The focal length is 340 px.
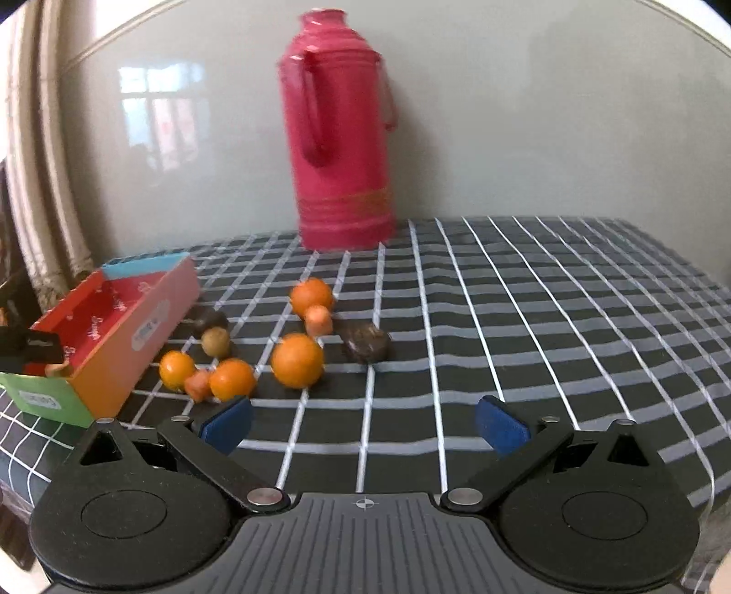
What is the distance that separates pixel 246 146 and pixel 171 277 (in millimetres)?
336

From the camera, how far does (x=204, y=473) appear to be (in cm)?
6.2

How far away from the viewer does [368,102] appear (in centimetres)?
39.0

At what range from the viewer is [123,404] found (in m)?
0.236

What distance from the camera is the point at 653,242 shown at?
1.452 ft

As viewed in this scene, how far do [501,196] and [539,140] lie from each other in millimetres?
135

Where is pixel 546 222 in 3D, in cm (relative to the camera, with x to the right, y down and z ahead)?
(32.6, -17.0, 53.9)

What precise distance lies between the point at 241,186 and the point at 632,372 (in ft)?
2.118

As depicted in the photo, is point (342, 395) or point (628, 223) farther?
point (628, 223)

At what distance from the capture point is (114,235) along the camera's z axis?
631 millimetres

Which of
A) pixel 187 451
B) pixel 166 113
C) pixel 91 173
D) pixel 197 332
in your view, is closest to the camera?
pixel 187 451

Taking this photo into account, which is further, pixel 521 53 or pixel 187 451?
pixel 521 53

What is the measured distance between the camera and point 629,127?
1.476ft

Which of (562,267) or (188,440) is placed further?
(562,267)

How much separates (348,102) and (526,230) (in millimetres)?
339

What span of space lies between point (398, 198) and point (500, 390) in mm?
438

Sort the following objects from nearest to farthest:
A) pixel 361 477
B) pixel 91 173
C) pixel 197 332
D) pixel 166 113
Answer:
pixel 361 477 → pixel 197 332 → pixel 166 113 → pixel 91 173

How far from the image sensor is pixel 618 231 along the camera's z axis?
49.3 cm

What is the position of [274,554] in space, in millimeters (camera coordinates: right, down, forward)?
(-14, 36, 42)

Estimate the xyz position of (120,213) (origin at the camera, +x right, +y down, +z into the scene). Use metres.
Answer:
(-0.559, -0.235, 0.604)

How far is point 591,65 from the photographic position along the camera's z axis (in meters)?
0.403

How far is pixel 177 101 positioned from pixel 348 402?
0.643 metres

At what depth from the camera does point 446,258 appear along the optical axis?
427 mm
